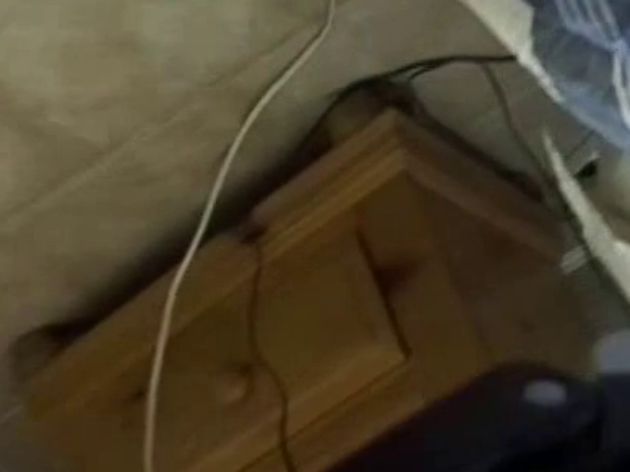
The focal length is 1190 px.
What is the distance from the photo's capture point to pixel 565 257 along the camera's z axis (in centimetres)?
161.2

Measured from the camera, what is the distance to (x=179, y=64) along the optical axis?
1.257 metres

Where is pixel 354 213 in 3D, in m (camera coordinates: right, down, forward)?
(0.046, -0.026, 1.332)

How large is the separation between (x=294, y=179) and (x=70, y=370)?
1.204 ft

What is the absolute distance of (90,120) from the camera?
1290 mm

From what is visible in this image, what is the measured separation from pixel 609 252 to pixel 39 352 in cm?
87.1

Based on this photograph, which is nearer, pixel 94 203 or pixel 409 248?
pixel 409 248

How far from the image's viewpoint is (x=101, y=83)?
4.109 ft

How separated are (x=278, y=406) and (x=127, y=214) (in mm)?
307

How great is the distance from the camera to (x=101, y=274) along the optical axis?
4.916 feet

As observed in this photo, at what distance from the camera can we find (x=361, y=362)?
48.38 inches

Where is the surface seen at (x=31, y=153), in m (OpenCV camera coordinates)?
(-0.290, -0.089, 1.309)

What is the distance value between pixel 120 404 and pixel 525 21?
94.7 cm

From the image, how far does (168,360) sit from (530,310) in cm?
41.5

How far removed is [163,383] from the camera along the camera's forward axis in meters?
1.393

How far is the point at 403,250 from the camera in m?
1.280

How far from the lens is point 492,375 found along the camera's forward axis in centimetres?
12.1

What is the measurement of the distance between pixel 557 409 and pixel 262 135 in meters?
1.263

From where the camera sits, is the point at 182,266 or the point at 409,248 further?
the point at 182,266

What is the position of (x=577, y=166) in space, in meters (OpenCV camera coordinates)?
(0.190, -0.050, 0.845)
